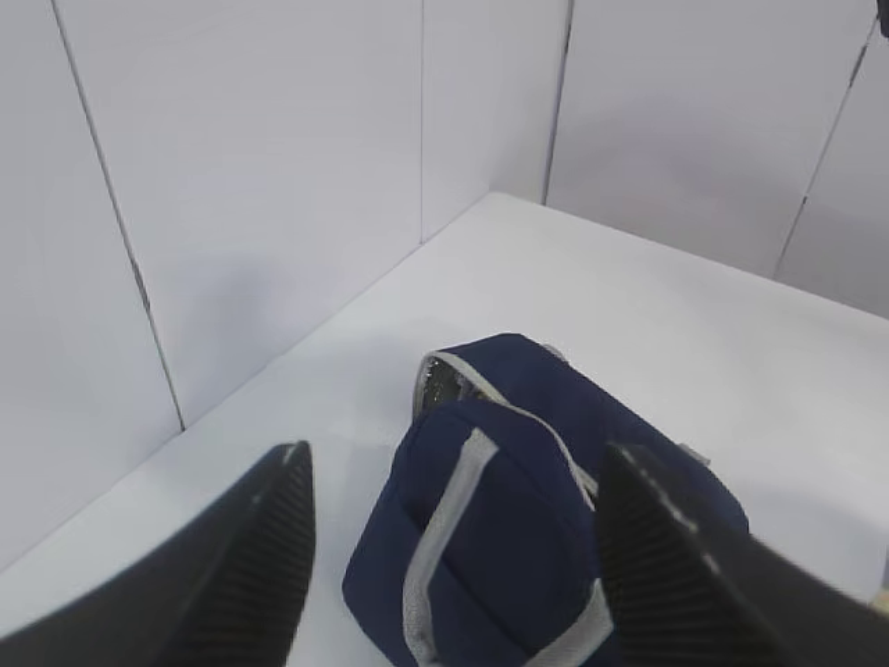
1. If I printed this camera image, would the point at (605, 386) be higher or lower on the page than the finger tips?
The point at (605, 386) is higher in the camera image.
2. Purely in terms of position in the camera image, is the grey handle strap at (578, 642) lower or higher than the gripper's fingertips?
The grey handle strap at (578, 642) is lower in the camera image.
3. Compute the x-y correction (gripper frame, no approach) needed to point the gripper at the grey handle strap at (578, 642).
It's 6.0 centimetres right and 19.2 centimetres down.
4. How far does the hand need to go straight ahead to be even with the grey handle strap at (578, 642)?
That'd be 14.9 centimetres.
